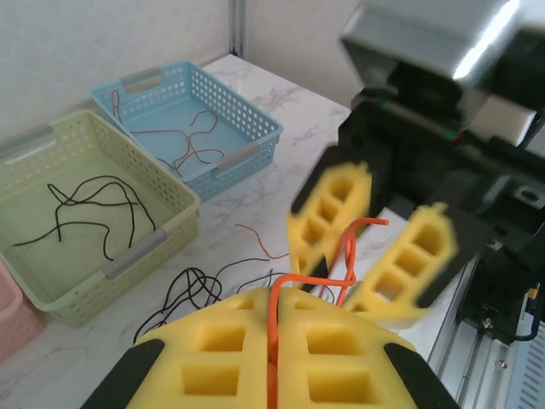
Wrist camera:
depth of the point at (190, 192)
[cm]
~43.7 cm
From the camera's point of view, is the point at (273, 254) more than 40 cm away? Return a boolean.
true
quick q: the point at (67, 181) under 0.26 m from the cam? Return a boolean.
false
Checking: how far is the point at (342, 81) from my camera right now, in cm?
~81.0 cm
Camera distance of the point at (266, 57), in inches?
~35.8 in
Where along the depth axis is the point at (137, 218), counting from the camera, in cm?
~50.1 cm
